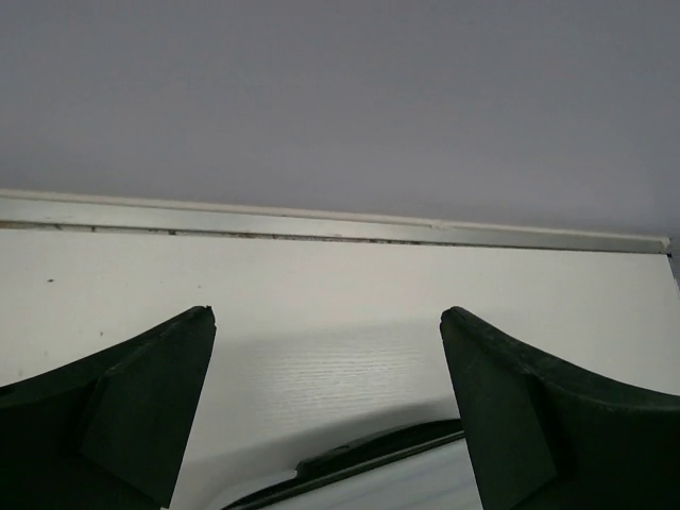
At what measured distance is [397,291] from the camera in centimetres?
47.8

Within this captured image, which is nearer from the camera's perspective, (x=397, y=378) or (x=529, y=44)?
(x=529, y=44)

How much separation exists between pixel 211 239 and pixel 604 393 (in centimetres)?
38.1

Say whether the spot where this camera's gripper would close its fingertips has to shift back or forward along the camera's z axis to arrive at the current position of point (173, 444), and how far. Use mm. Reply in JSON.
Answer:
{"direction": "back", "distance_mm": 38}

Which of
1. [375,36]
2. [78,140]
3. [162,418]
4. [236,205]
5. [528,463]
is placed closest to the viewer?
[528,463]

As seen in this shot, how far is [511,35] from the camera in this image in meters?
0.230

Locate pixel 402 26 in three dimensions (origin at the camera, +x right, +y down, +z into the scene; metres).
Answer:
(0.031, -0.124, 0.217)

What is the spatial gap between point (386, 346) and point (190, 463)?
0.219m

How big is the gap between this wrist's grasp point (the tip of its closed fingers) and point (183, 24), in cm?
16.3

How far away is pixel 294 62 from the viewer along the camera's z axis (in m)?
0.238

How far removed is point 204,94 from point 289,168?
0.390 feet

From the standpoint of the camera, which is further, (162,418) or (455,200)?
(455,200)

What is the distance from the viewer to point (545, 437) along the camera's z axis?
0.071 meters

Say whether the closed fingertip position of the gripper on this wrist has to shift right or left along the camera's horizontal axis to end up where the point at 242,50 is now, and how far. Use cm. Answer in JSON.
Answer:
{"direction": "left", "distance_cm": 4.9}

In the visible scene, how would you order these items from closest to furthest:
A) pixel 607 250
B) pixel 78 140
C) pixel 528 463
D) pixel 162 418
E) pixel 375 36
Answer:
pixel 528 463, pixel 162 418, pixel 375 36, pixel 78 140, pixel 607 250

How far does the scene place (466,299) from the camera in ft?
1.697

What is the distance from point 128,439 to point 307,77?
0.732 ft

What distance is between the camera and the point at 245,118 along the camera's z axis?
290mm

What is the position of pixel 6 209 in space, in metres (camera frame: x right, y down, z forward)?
(-0.278, -0.042, 0.340)

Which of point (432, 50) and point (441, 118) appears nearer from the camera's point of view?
point (432, 50)

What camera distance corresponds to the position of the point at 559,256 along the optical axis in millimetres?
613

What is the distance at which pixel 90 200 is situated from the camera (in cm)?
37.2

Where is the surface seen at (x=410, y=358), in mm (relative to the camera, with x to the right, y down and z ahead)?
(75, 108, 462)

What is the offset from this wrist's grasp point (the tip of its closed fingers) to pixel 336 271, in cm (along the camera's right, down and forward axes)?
(-0.2, -0.5, 30.2)

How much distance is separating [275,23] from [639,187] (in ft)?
1.592

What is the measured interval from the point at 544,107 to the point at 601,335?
17.43 inches

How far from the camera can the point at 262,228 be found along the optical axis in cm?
43.0
